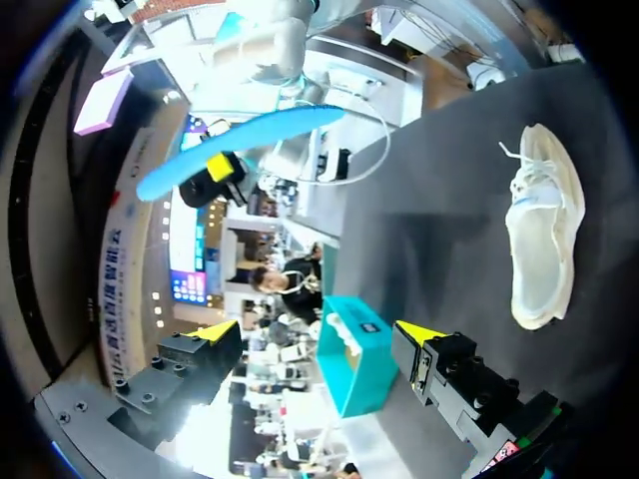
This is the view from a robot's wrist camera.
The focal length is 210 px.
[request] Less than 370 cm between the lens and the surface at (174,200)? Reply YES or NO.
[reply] NO
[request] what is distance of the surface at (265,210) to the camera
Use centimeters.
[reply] 633.5 cm, roughly.
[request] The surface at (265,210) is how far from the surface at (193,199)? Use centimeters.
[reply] Straight line: 630.5 cm.
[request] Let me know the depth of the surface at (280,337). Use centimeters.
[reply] Depth: 267.4 cm.
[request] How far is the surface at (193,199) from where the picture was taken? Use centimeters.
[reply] Maybe 27.5 cm.
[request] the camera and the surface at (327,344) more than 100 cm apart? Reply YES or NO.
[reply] NO
